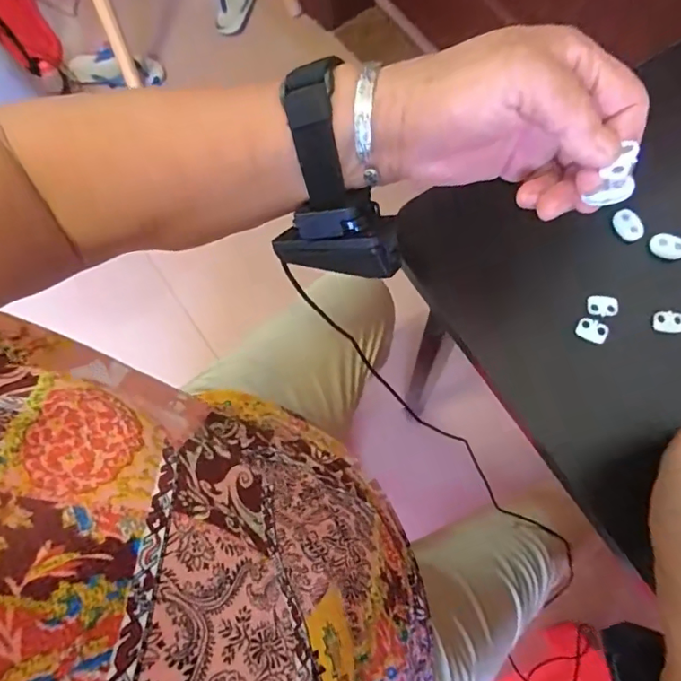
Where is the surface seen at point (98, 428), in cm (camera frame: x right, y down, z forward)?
(-10.6, 3.9, 22.9)

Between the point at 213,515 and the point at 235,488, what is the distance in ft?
0.126

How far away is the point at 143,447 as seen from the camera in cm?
23.6

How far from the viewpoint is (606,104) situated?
0.230 meters

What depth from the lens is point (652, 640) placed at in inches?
9.36

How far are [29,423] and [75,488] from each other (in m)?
0.032

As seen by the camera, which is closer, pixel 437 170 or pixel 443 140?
pixel 443 140

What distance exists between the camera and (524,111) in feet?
0.732

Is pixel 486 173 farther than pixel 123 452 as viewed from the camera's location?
Yes

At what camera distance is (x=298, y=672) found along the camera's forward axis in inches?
7.92

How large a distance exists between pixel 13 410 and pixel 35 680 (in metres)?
0.098

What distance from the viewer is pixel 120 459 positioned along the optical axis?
22.6 cm

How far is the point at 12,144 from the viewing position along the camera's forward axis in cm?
28.0

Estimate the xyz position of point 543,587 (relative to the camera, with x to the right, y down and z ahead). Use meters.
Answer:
(0.250, 0.304, 0.599)

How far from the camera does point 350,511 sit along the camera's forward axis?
0.353 m

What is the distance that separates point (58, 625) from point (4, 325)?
146mm

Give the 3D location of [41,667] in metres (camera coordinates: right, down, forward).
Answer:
(-0.098, 0.107, 0.164)

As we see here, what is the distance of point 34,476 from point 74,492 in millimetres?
16

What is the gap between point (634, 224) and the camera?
1.107 feet

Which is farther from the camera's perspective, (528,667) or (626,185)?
(528,667)

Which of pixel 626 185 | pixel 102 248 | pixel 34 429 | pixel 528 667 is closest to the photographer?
pixel 34 429

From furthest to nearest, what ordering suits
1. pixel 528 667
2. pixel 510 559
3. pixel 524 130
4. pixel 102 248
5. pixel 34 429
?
pixel 528 667, pixel 510 559, pixel 102 248, pixel 524 130, pixel 34 429

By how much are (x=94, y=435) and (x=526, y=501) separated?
2.537ft
